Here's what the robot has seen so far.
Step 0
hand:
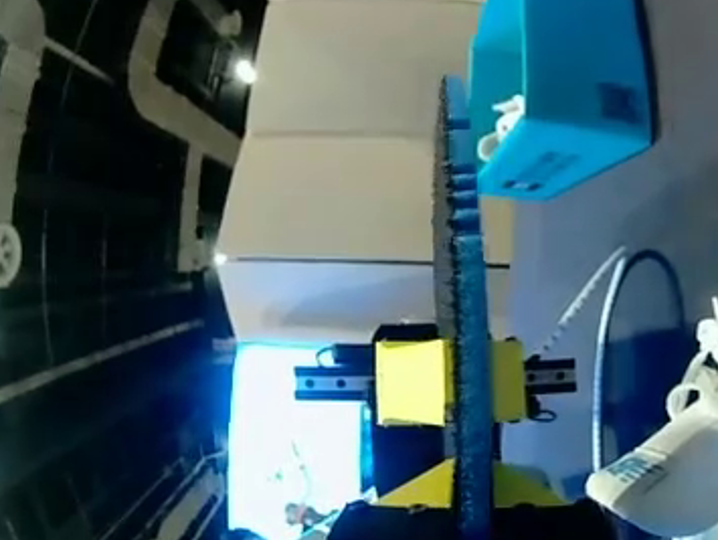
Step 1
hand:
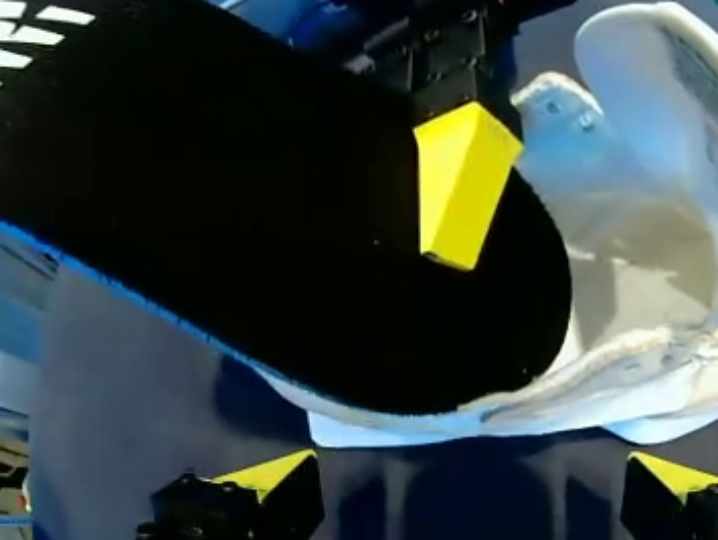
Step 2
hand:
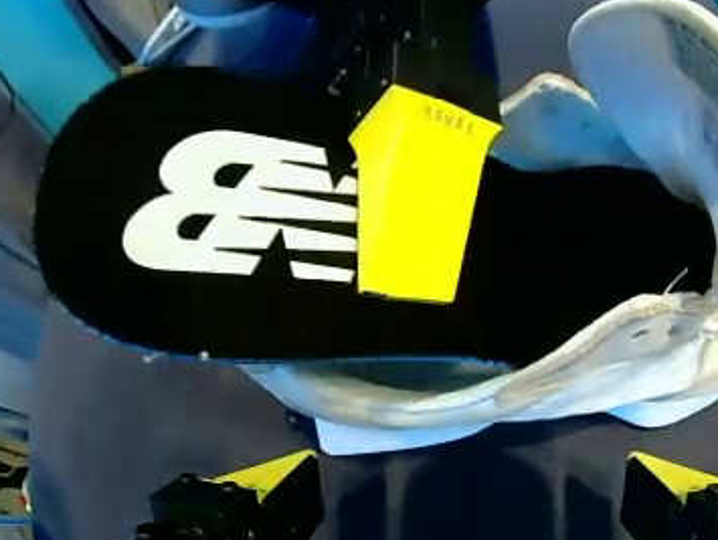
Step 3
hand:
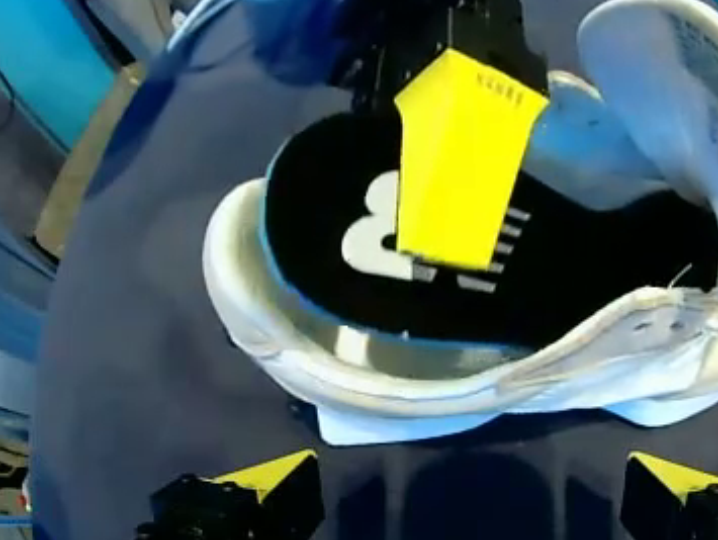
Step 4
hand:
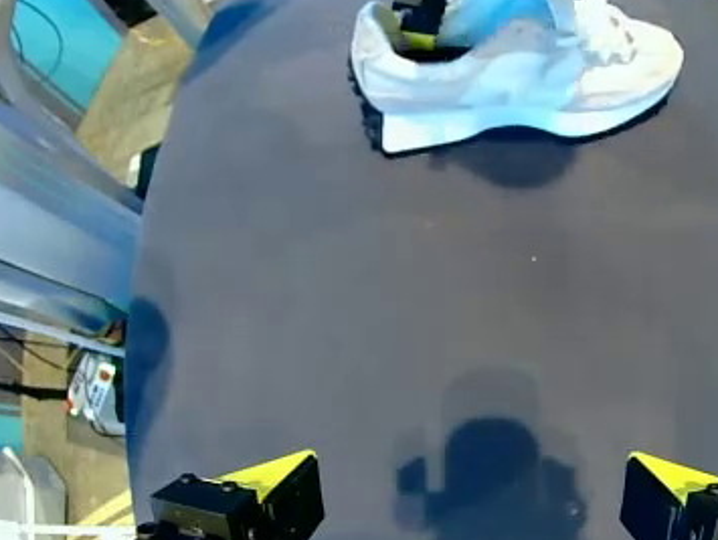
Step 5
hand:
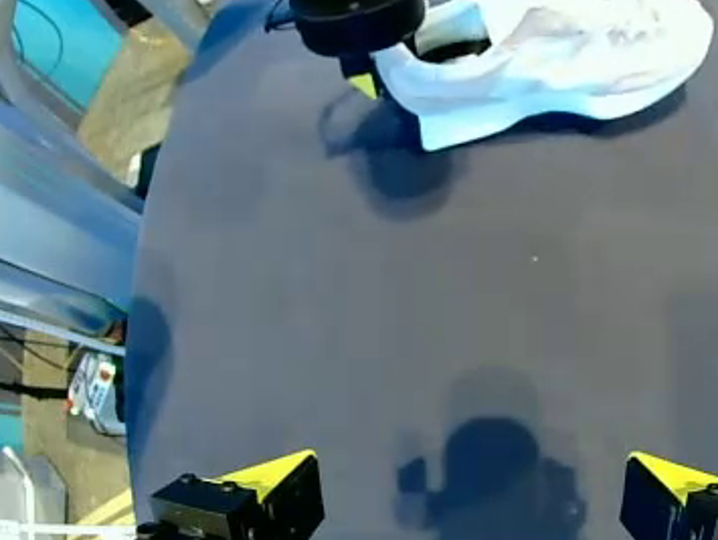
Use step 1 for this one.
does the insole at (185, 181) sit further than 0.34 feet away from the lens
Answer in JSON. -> {"value": false}
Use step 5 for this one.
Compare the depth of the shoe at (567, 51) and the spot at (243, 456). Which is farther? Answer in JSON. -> {"value": "spot at (243, 456)"}
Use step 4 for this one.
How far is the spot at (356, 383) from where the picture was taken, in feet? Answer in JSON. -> {"value_ft": 1.0}
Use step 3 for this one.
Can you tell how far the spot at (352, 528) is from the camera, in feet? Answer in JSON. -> {"value_ft": 0.6}
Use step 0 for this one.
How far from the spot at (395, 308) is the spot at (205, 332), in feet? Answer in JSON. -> {"value_ft": 14.5}
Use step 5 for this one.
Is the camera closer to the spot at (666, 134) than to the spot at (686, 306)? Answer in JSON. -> {"value": false}
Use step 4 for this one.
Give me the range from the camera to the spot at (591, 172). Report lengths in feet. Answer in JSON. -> {"value_ft": 1.0}
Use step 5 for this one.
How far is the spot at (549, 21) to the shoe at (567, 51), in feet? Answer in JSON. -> {"value_ft": 0.1}
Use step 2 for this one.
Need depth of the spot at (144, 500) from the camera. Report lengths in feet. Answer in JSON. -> {"value_ft": 0.7}
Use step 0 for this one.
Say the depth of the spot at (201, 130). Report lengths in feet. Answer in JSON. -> {"value_ft": 17.4}
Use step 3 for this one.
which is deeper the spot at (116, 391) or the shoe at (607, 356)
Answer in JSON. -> {"value": "spot at (116, 391)"}
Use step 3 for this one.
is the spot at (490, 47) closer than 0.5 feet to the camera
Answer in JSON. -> {"value": true}
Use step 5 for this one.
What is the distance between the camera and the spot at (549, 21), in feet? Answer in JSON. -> {"value_ft": 0.8}
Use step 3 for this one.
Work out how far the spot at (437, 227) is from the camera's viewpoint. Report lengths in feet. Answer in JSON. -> {"value_ft": 0.3}
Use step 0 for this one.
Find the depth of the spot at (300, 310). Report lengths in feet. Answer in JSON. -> {"value_ft": 6.7}
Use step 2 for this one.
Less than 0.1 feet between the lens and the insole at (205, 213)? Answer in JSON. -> {"value": false}
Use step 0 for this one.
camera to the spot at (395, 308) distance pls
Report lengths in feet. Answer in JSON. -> {"value_ft": 6.5}
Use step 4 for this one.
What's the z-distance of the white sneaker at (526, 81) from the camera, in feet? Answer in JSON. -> {"value_ft": 0.9}
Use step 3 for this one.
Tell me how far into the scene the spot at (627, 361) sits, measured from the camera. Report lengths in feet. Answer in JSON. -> {"value_ft": 0.3}
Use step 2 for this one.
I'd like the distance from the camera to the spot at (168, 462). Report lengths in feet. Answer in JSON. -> {"value_ft": 0.7}
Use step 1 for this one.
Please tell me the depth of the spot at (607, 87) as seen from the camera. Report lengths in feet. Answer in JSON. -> {"value_ft": 0.3}
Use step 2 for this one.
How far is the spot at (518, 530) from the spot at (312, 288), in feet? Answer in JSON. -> {"value_ft": 0.5}
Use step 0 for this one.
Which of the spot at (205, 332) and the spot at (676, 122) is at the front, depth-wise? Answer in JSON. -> {"value": "spot at (676, 122)"}
